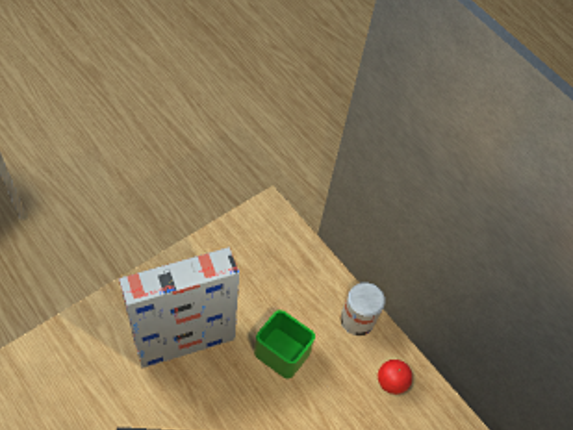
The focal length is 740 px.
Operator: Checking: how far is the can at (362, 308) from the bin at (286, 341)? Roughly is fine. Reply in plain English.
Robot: The Euclidean distance from the can at (362, 308) to the bin at (286, 341) measures 18 cm.
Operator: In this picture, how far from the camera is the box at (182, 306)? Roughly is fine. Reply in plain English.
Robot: The box at (182, 306) is at a depth of 129 cm.
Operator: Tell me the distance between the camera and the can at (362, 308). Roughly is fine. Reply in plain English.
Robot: The can at (362, 308) sits 146 cm from the camera.
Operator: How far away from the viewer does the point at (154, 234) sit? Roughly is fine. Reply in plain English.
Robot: The distance between the lens and the point at (154, 234) is 255 cm.
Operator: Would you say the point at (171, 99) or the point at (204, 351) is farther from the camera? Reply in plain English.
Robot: Of the point at (171, 99) and the point at (204, 351), the one with the larger depth is the point at (171, 99).
